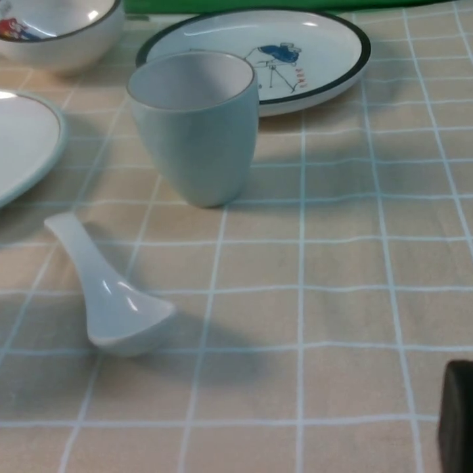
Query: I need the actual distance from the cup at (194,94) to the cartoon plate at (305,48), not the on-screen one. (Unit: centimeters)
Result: Roughly 18.6 cm in a straight line.
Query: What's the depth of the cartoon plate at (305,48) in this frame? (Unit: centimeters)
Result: It's about 52.6 cm away.
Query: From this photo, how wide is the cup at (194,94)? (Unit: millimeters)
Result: Something like 67 mm.
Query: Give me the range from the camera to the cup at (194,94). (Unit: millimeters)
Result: Looks like 373 mm.
